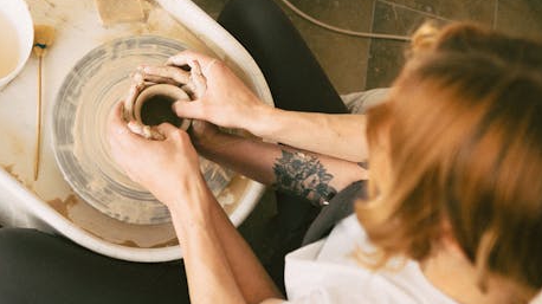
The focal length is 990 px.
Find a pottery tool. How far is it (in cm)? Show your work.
Pixel: (39, 52)
Endpoints: (36, 180), (44, 24)
Apparent span = sqrt((44 - 36)^2 + (180 - 24)^2) = 156 px
True span ≈ 19.2 cm
Depth = focal length * true span / apparent span = 990 * 19.2 / 156 = 121.8 cm
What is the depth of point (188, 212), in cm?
115.6
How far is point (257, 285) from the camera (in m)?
1.18
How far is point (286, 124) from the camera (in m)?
1.25
